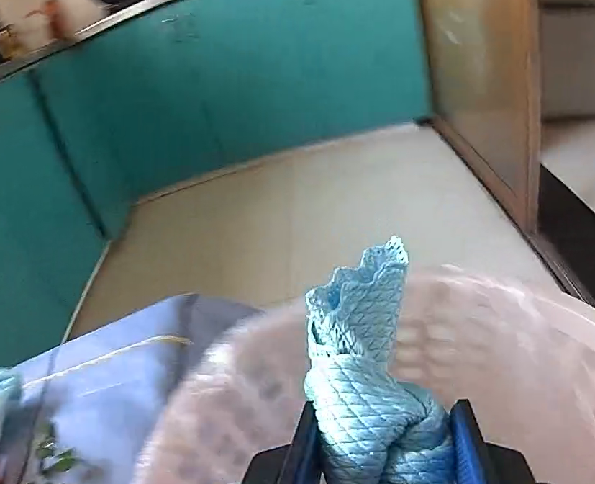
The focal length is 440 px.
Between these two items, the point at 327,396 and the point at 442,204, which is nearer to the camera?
the point at 327,396

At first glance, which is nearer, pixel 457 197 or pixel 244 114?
pixel 457 197

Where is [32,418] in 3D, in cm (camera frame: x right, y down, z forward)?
(-25.3, 14.5, 33.0)

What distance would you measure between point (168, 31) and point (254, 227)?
838 mm

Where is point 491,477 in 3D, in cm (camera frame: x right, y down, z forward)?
(3.5, 4.4, 6.8)

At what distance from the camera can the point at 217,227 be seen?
4.826 ft

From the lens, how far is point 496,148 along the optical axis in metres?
1.117

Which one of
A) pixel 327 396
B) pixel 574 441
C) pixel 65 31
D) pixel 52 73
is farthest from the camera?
pixel 65 31

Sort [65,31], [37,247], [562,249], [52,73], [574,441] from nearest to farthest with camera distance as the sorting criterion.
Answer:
[574,441]
[562,249]
[37,247]
[52,73]
[65,31]

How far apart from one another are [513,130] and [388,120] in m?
0.792

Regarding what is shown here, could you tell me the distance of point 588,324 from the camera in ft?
0.642

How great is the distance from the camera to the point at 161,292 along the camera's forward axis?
4.135 ft

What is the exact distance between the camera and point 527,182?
0.951m

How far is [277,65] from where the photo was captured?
5.195 feet

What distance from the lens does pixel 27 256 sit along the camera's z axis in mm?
1071

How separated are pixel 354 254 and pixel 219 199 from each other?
2.248 ft

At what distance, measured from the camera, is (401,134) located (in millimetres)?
1718

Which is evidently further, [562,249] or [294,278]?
[294,278]

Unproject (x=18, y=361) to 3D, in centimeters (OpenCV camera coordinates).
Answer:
(-72.0, 25.8, 92.3)

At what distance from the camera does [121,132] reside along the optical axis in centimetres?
168.1

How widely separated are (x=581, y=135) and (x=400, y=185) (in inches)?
30.85

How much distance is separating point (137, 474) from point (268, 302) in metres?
0.892

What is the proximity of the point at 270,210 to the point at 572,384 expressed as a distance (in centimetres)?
128.8
